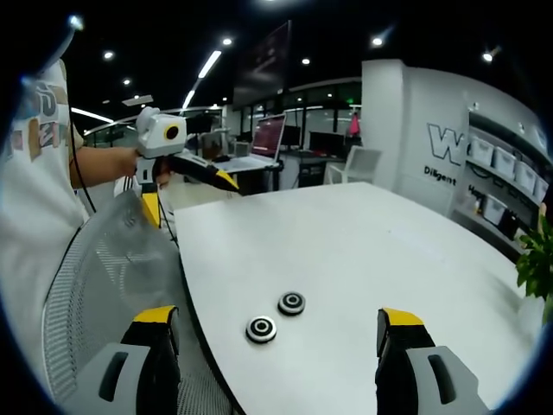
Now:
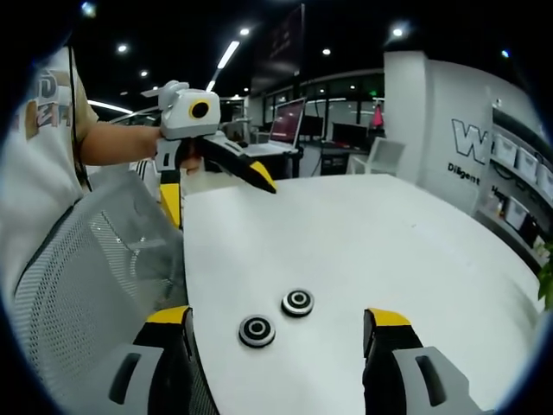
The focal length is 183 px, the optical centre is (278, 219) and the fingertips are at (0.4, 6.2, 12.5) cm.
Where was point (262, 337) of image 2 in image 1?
[266, 334]
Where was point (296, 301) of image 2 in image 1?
[290, 302]
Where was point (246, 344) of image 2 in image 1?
[252, 340]
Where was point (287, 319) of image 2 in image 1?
[283, 318]
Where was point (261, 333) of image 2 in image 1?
[265, 330]
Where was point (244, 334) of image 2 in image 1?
[251, 331]
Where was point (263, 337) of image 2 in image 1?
[266, 334]
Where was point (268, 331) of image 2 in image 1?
[270, 329]
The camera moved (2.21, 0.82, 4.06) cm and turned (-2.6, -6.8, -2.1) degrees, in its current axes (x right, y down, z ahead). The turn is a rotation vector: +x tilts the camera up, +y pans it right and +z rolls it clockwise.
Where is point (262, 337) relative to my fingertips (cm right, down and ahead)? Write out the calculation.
In image 1: (266, 334)
Lens distortion: noticeable, but triangulation still works here
Corrected for the turn = (266, 334) rotated by (2.6, 6.8, 2.1) degrees = (284, 322)
Disparity in x = 284 − 262 = 22 px
Pixels from centre = 284 − 278 = 6 px
Depth = (focal length × move right − pixels from centre × move ahead) ÷ disparity = (183 × 2.21 − 6 × 4.06) ÷ 22 = (404.43 − 24.36) ÷ 22 = 380.07 ÷ 22 = 17.3 cm
Right of the camera ≈ -1.8 cm
Down from the camera ≈ 13.1 cm
From the fingertips = (right, down, depth) − fingertips = (-1.8, 13.1, 17.3) − (0.4, 6.2, 12.5) = (-2.2, 6.9, 4.8) cm
Between the fingers? no
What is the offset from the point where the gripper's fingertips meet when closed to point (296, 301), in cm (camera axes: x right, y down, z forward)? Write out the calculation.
In image 1: (290, 302)
Lens distortion: too large to triangulate
Depth by eye ≈ 22.0 cm
Right of the camera ≈ 2.3 cm
Down from the camera ≈ 10.6 cm
From the fingertips = (right, down, depth) − fingertips = (2.3, 10.6, 22.0) − (0.4, 6.2, 12.5) = (1.9, 4.4, 9.5) cm
Between the fingers? no
